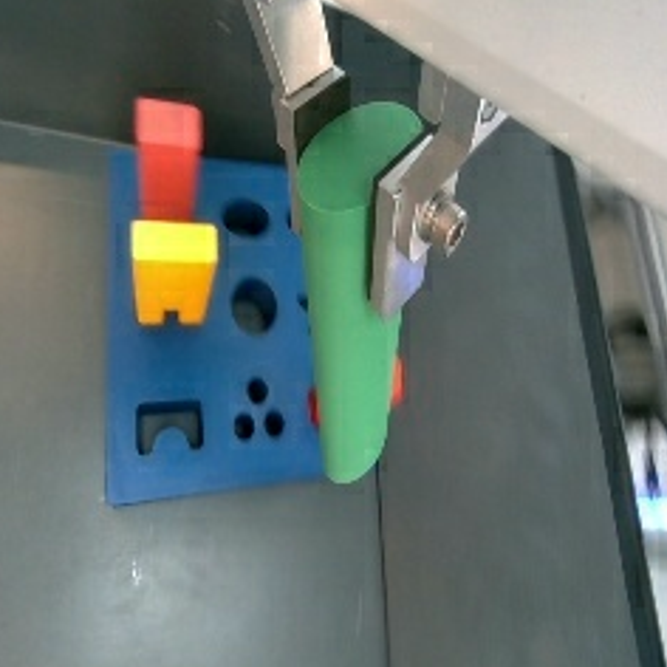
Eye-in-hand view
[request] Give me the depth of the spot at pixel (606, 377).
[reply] Depth: 0.408 m.
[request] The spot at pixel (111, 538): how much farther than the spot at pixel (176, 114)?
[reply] It's 0.060 m farther away.
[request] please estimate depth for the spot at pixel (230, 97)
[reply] It's roughly 0.433 m from the lens.
